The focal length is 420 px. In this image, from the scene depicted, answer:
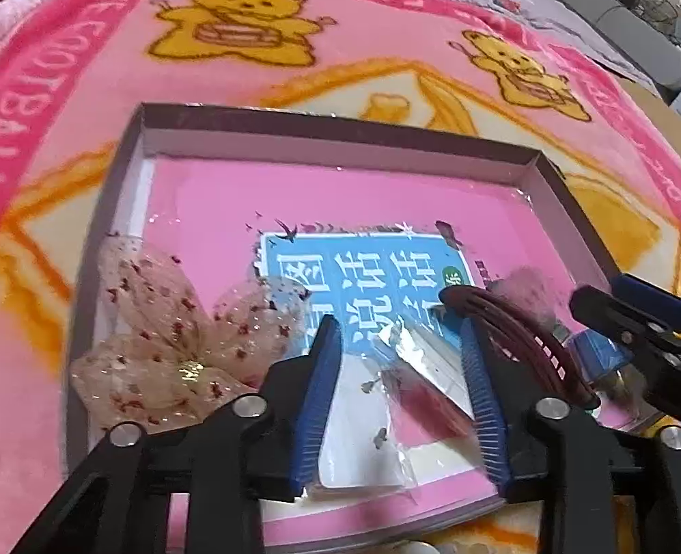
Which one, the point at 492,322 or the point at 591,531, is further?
the point at 492,322

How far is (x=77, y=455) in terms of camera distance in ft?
0.381

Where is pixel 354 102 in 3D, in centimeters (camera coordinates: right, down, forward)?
(0.9, -14.7, 33.6)

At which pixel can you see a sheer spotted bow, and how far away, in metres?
[175, 339], 0.157 metres

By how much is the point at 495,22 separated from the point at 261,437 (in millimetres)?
720

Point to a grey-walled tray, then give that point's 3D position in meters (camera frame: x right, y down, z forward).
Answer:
[123,174], at (-0.119, -0.051, 0.202)

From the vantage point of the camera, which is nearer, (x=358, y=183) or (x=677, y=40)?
(x=358, y=183)

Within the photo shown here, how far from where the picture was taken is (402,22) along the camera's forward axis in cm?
47.5

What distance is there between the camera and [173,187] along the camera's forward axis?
23.5cm

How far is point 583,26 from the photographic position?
0.855 meters

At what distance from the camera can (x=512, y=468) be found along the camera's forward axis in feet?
0.221

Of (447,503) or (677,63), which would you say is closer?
(447,503)

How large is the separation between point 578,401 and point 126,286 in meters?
0.216

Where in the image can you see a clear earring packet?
[373,428]

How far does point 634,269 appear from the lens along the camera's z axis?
30.9 centimetres

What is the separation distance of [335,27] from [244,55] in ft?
0.454

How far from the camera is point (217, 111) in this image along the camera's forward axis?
234mm

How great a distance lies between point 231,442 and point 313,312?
0.440ft

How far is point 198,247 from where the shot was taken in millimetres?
216

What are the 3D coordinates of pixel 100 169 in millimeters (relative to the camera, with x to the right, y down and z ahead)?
(-156, -62, 231)
